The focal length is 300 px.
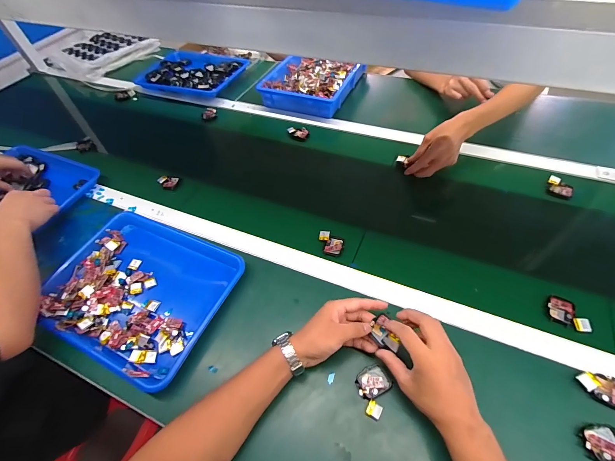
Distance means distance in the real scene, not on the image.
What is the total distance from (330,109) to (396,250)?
435mm

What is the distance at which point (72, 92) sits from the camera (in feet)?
4.028

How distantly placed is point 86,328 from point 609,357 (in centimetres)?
80.7

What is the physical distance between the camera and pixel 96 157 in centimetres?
82.4

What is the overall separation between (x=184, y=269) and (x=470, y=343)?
508mm

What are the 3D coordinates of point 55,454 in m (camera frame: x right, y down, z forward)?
(-0.488, 0.435, 0.584)

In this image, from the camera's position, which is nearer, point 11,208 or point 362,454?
point 362,454

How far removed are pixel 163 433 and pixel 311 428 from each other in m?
0.188

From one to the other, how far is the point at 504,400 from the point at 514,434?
4.2 cm

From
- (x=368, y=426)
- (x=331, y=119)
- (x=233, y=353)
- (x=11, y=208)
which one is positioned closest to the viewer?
(x=368, y=426)

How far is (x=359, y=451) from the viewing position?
1.286ft

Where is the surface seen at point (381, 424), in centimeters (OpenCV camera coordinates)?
(10.0, 26.1, 40.6)

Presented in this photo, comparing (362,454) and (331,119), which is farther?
(331,119)

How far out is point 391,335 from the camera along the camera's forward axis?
1.369 feet

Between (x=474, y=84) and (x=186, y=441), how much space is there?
88.4 centimetres

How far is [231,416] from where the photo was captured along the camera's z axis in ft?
1.253

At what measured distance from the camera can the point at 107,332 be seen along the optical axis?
50.3cm

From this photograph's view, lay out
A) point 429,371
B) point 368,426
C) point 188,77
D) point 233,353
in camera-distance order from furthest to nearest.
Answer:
point 188,77 > point 233,353 > point 368,426 > point 429,371

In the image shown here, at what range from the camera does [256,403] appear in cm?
39.5

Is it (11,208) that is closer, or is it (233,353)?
(233,353)

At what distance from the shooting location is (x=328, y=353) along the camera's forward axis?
417 mm

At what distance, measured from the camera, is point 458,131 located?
631mm

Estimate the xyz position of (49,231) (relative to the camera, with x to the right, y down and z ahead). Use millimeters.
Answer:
(-548, 2, 639)
